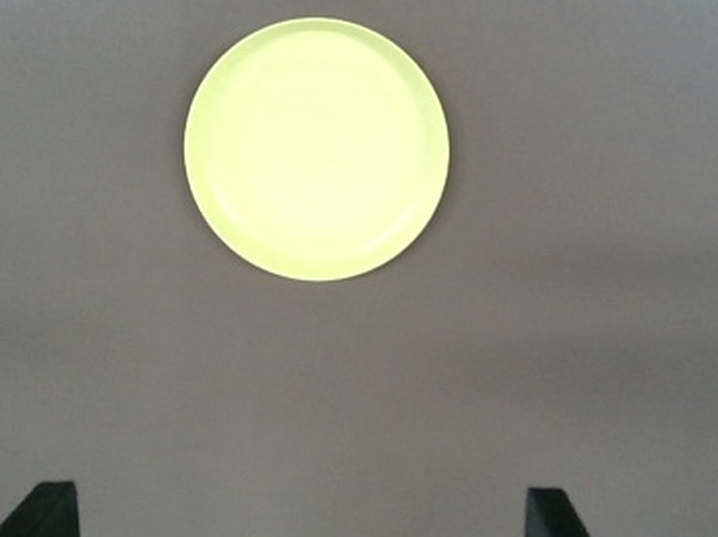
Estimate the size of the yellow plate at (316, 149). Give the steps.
Actual size ≈ 18.7 cm
Edges: (183, 149), (448, 149)
Apparent size = 448 - 183 = 265 px
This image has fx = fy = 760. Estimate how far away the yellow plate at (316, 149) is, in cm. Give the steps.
Depth = focal length * actual size / apparent size = 760 * 18.7 / 265 = 53.6 cm
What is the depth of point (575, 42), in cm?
53.4
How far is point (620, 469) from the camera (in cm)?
60.9
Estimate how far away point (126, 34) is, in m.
0.533
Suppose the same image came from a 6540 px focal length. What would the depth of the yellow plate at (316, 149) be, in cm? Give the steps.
Depth = focal length * actual size / apparent size = 6540 * 18.7 / 265 = 461.5 cm
